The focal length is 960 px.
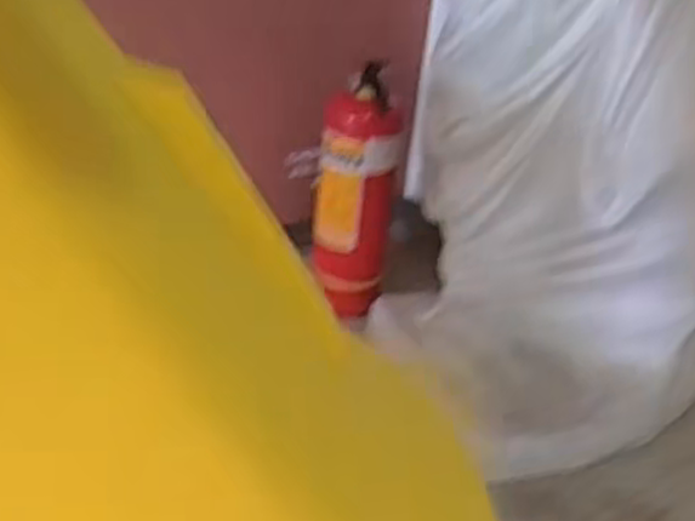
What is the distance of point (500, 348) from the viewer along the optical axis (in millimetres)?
1350

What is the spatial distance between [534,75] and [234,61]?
0.739 m

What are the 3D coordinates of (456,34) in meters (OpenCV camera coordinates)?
(0.139, -0.288, 1.216)

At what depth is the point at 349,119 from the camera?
1.463 meters

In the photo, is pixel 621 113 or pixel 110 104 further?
pixel 621 113

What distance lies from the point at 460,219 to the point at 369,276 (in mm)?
276

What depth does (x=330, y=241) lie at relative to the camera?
158.4 centimetres

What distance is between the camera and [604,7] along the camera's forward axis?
111.4cm

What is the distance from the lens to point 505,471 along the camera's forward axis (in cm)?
132.6

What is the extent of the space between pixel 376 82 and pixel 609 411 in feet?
1.919

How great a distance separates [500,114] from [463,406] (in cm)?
43.8

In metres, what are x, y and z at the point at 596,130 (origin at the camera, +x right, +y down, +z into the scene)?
(0.307, -0.161, 1.181)

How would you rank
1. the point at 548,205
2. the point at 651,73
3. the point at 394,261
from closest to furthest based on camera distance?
the point at 651,73
the point at 548,205
the point at 394,261

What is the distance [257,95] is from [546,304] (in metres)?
0.736

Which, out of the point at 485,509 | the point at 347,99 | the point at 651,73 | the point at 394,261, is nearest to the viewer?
the point at 485,509

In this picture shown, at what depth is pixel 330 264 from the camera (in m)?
1.588

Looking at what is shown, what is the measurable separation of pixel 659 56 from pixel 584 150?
148mm

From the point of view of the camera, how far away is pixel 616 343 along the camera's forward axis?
1.285 meters

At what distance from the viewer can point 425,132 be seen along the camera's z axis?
1.757m

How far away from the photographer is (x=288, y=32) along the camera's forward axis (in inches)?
66.64

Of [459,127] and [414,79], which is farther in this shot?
[414,79]

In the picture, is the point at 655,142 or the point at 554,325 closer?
the point at 655,142

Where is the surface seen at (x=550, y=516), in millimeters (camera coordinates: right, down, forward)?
(277, 350, 1306)
